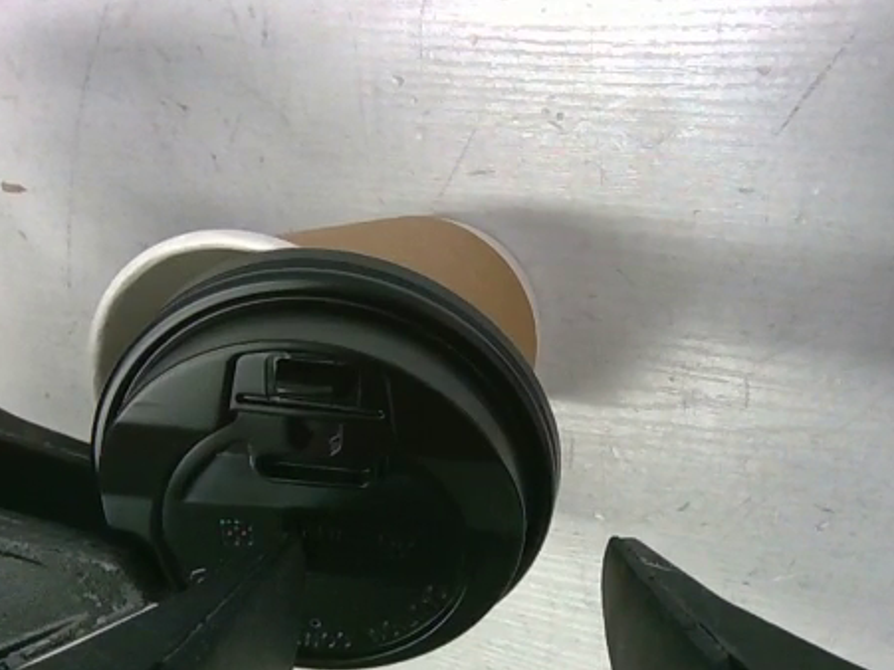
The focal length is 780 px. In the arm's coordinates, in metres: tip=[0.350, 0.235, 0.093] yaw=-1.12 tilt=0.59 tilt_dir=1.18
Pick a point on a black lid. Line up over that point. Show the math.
Black lid: at (322, 397)
Where the gripper would land: (450, 551)
Offset right in the picture ~ -0.015 m
Offset up in the picture ~ 0.035 m
Picture right, in the arm's axes = (cos(yaw), sin(yaw)) = (cos(-1.12), sin(-1.12)) = (0.436, -0.900)
Picture up, in the arm's axes = (-sin(yaw), cos(yaw)) = (0.900, 0.436)
Move = offset right * picture right + offset up * picture up = -0.015 * (0.436, -0.900) + 0.035 * (0.900, 0.436) = (0.025, 0.029) m
New position = tip + move = (0.350, 0.235) + (0.025, 0.029) = (0.375, 0.264) m
Distance to move = sqrt(0.025**2 + 0.029**2) = 0.038 m
Lined up before the move (within 0.02 m)? 0.038 >= 0.02, so no
